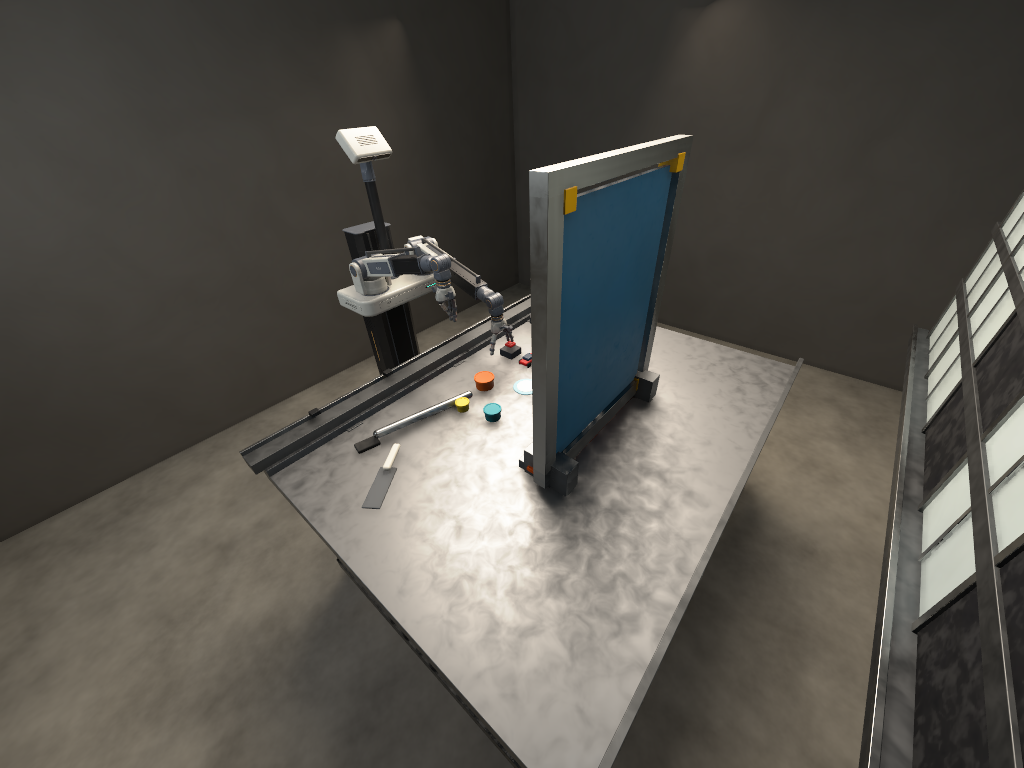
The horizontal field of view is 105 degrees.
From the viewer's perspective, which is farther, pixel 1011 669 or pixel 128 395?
pixel 128 395

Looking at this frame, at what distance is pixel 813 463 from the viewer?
233.9 centimetres

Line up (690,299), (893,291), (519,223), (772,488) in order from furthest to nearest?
1. (519,223)
2. (690,299)
3. (893,291)
4. (772,488)

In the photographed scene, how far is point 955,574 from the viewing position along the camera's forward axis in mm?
855

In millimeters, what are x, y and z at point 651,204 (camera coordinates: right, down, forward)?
(427, -549, 1209)

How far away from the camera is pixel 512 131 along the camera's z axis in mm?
3843

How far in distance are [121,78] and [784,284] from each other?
413.5 cm

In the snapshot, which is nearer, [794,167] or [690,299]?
[794,167]

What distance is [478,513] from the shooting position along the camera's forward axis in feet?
4.22

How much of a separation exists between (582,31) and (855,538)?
3.85 metres

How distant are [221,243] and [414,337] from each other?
127.1 centimetres

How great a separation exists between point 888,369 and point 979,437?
7.829 feet

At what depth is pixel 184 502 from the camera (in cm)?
230.2

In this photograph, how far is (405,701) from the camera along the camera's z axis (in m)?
1.50

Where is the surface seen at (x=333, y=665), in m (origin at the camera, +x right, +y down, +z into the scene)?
(-0.723, 1.140, 1.602)

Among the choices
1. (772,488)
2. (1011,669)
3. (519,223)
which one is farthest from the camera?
(519,223)

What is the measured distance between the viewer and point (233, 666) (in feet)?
5.30

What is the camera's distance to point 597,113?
3280 mm

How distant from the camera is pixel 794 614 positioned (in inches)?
66.26

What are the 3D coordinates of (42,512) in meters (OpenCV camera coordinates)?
(-2.639, 0.722, 2.223)

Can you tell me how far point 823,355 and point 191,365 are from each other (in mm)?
4470

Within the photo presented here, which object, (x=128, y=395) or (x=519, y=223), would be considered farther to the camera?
(x=519, y=223)

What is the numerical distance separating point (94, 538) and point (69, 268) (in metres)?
1.42
